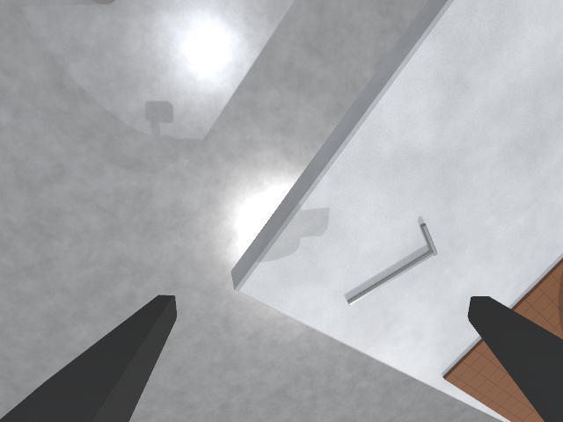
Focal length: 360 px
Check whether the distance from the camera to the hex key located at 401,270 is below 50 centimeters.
Yes
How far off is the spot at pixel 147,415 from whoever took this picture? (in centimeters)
I'd say 143.0 centimeters.
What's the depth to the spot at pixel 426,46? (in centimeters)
Approximately 19.6 centimeters.
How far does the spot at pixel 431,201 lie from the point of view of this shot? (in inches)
Its depth is about 9.2 inches.
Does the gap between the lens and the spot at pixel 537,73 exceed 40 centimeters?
No
